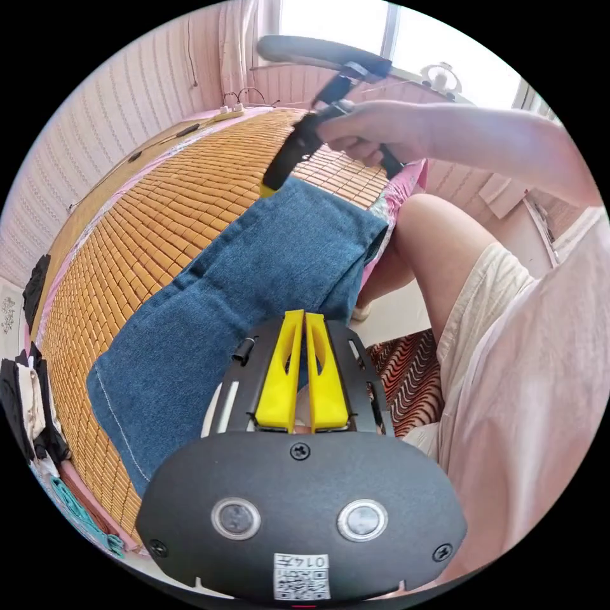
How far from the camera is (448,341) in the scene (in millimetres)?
222

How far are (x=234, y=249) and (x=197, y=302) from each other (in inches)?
4.28

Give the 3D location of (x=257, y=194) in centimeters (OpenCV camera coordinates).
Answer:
(-11.4, -26.4, 34.7)

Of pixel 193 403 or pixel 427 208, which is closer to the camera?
pixel 193 403

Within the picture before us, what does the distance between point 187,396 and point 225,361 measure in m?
0.079

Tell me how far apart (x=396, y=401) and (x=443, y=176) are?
5.525 ft

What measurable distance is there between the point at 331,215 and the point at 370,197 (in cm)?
14.1

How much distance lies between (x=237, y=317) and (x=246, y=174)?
40.1 centimetres

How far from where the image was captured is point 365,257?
0.933ft

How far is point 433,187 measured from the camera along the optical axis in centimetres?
106.5

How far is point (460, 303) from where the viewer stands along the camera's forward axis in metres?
0.211

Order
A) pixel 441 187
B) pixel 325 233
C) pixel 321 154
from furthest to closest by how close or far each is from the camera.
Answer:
pixel 441 187 → pixel 321 154 → pixel 325 233

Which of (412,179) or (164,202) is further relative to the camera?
(412,179)

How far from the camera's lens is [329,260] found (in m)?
0.273

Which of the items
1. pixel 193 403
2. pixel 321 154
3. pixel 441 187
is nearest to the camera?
pixel 193 403

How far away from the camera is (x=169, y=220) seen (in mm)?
332

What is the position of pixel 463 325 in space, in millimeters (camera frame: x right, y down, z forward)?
(229, 20, 201)

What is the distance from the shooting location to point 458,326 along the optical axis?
20.9 cm

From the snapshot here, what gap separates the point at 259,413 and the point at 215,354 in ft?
0.630

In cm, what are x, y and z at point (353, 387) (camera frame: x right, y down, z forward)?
(2.0, 3.3, 7.2)

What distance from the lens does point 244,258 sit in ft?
0.903

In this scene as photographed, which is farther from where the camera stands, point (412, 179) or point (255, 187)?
point (412, 179)

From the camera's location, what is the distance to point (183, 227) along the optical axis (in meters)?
0.320
